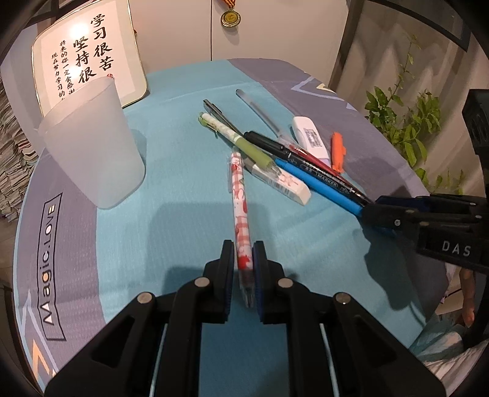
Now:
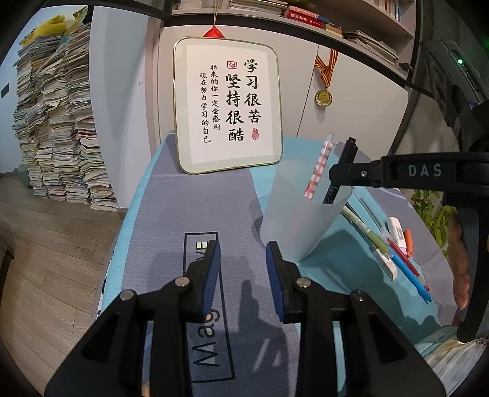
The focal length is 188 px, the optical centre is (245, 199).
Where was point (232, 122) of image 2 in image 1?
[85, 80]
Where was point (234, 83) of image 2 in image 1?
[81, 45]
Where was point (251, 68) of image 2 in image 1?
[98, 22]
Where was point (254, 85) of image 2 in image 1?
[102, 36]
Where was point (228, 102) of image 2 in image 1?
[78, 64]
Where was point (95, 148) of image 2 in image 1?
[34, 153]
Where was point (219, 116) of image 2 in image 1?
[72, 81]
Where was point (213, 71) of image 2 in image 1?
[62, 46]
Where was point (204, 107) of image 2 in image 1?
[59, 81]
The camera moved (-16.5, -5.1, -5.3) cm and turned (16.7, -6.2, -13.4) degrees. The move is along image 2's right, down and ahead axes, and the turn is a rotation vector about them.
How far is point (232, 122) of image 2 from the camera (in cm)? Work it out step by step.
Match in image 1: (85, 80)
Lens distortion: too large to triangulate
Depth by eye ≈ 29.4 cm
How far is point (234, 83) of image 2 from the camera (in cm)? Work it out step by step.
Match in image 1: (81, 45)
Lens distortion: too large to triangulate
Depth by eye ≈ 27.4 cm
